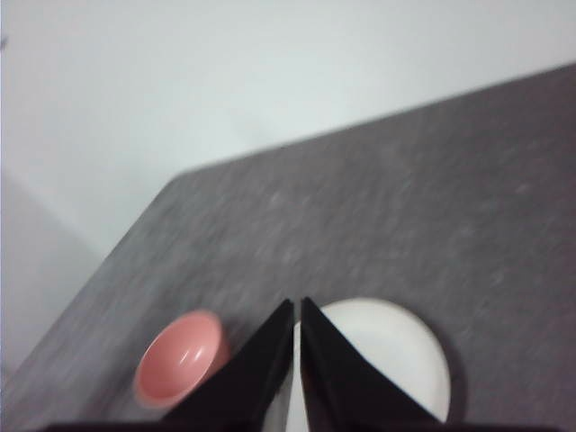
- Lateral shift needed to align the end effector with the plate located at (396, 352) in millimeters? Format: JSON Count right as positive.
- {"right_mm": 104}
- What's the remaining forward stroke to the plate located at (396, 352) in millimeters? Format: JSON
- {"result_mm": 235}
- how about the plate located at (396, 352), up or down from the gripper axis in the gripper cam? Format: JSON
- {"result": "down"}
